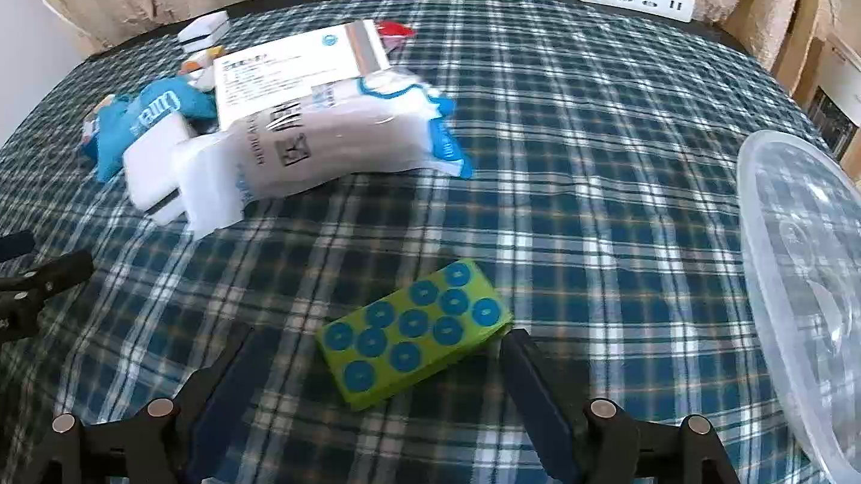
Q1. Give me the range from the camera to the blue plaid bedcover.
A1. Depth: 184 millimeters.

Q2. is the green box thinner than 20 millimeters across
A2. No

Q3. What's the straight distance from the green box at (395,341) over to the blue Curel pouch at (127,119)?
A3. Around 230 millimeters.

